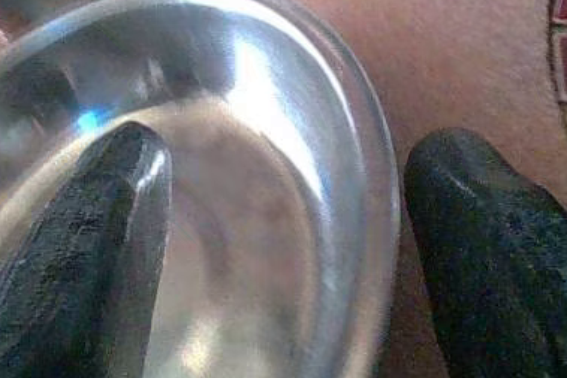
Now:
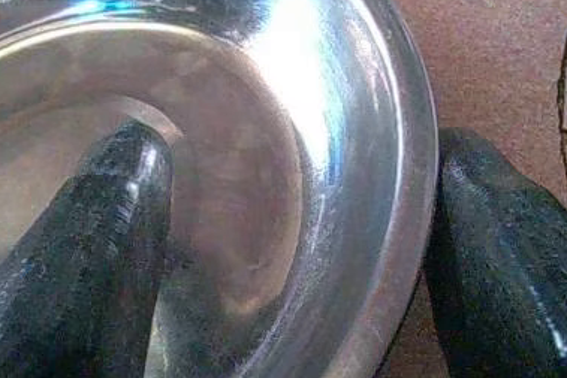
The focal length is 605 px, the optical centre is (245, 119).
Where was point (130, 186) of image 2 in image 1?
on the gripper
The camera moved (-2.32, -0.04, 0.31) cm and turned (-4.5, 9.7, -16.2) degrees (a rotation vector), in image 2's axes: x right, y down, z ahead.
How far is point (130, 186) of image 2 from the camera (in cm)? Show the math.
Same point in image 1: it moves with the camera, so can't triangulate
Depth ≈ 8.0 cm
